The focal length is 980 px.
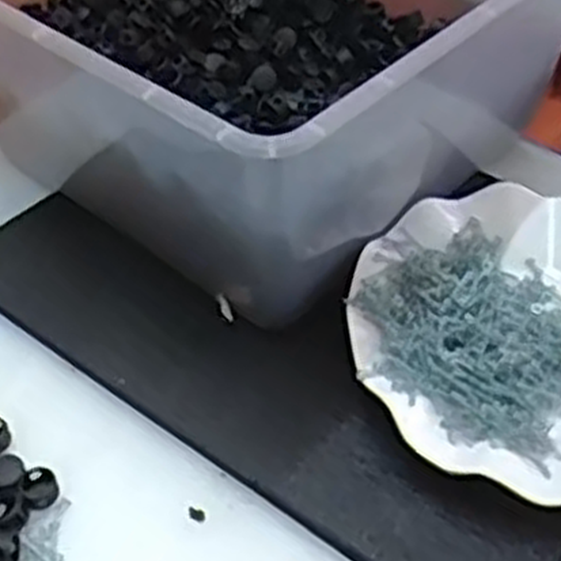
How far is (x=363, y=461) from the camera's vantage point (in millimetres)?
447

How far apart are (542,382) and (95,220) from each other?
25.9 centimetres

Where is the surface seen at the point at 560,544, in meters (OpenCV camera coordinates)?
(0.115, 0.108, 0.420)

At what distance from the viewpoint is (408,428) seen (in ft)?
1.45

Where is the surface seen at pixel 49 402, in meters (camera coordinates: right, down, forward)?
(-0.112, 0.059, 0.477)

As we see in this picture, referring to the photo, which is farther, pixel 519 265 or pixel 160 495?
pixel 519 265

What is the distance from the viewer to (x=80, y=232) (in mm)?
555

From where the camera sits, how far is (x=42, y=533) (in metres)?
0.43

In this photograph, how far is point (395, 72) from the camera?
405 millimetres

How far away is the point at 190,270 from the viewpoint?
52.2 centimetres

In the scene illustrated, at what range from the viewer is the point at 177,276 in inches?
20.68

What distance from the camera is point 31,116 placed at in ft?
1.73

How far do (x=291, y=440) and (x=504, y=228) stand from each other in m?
0.17

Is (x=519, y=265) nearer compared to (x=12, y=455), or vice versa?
(x=12, y=455)

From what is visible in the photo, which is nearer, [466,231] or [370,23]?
[466,231]

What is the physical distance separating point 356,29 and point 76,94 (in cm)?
26.5

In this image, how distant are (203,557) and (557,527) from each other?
5.87 inches

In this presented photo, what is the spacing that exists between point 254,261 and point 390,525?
0.13m

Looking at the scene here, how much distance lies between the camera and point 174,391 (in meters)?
0.47

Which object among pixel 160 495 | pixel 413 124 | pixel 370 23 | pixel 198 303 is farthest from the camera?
pixel 370 23

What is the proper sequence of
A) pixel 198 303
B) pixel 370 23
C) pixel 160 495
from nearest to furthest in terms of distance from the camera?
pixel 160 495 → pixel 198 303 → pixel 370 23

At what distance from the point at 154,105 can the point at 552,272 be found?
235 mm

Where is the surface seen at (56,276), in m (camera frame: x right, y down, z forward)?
(-0.122, -0.002, 0.531)
